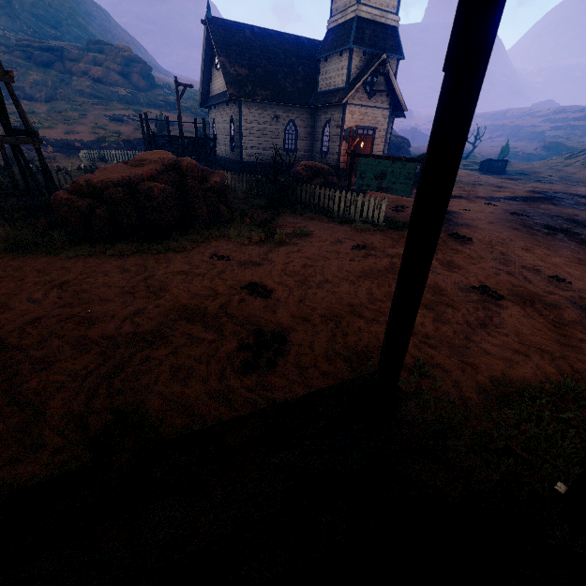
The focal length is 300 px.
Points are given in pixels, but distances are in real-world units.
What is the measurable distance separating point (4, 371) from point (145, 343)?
150 centimetres

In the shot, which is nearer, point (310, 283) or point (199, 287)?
point (199, 287)

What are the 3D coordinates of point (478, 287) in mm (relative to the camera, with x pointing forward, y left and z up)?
(6448, -3998, 118)

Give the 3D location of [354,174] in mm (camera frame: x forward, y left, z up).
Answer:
(21944, -4509, 8607)

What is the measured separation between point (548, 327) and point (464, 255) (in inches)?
146

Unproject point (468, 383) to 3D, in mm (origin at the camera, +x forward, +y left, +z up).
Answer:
(3739, -2195, -1141)

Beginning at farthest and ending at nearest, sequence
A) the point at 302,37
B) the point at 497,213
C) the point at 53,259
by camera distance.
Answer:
1. the point at 302,37
2. the point at 497,213
3. the point at 53,259

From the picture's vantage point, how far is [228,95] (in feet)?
65.9

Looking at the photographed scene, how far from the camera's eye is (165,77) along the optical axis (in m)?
72.7

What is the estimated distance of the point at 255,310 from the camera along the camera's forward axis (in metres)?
5.11

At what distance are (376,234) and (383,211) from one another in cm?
125

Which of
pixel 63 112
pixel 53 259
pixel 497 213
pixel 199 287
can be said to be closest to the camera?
pixel 199 287

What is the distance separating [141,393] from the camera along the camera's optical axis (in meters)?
3.37

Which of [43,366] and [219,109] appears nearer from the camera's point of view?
[43,366]

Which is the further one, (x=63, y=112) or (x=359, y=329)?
(x=63, y=112)

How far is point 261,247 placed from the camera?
8.12 metres

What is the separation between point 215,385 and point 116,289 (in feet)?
10.7

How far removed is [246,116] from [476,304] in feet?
70.1

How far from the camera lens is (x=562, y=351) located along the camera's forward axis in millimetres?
4506

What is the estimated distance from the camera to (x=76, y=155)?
91.6 ft

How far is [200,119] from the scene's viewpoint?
4666 cm

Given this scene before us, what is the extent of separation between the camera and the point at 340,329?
468 cm

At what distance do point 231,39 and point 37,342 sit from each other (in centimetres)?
2619
